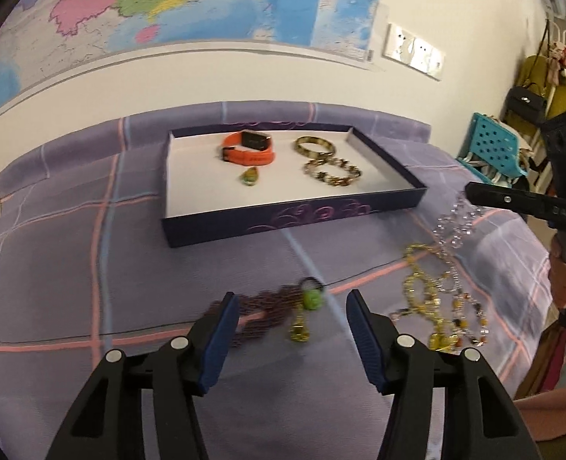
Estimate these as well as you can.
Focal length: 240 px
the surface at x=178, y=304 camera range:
5.8 inches.
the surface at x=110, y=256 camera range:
6.3 inches.
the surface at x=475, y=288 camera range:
7.4 inches.
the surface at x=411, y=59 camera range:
15.7 inches.
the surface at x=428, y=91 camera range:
19.4 inches.
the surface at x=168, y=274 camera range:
6.4 inches.
